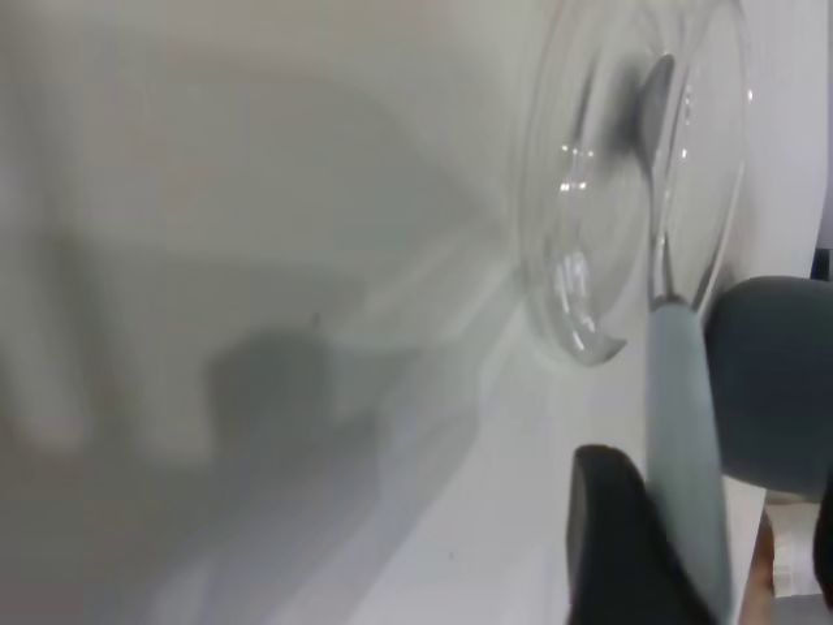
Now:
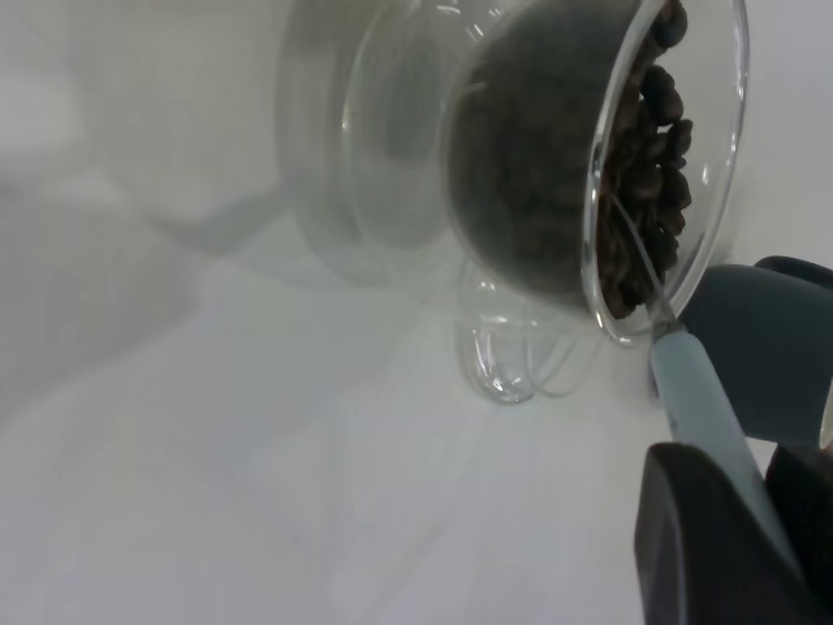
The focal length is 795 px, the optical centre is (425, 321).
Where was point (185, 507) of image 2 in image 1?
[134, 28]
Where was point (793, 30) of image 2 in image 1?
[811, 69]
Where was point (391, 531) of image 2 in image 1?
[450, 427]
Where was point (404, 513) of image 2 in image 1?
[471, 402]
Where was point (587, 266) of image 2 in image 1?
moved
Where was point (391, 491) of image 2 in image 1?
[464, 341]
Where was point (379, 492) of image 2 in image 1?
[450, 329]
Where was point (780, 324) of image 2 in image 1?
out of view
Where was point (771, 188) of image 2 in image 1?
[780, 244]
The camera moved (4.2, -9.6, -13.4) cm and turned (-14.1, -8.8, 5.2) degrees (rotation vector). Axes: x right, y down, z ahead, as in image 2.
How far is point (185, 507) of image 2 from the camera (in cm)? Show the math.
Match in image 1: (134, 28)
Lens distortion: small
Without the rotation = (134, 28) rotated by (14.1, 8.8, -5.2) degrees = (203, -174)
Shift in y = -174 - 507 = -681 px
Pixels from centre = -174 - 321 = -495 px
Depth = (focal length · move down - pixels from centre · move ahead) / shift = (795 · (-9.6) - (-495) · (-13.4)) / (-681) = (-7632 - 6633) / (-681) = -14265 / (-681) = 20.9 cm
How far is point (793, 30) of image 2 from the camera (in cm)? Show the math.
Match in image 1: (811, 69)
Lens distortion: small
Without the rotation = (811, 69) rotated by (14.1, 8.8, -5.2) degrees = (1002, -261)
Shift in y = -261 - 30 = -291 px
Pixels from centre = -261 - 321 = -582 px
Depth = (focal length · move down - pixels from centre · move ahead) / shift = (795 · (-9.6) - (-582) · (-13.4)) / (-291) = (-7632 - 7798.8) / (-291) = -15430.8 / (-291) = 53.0 cm
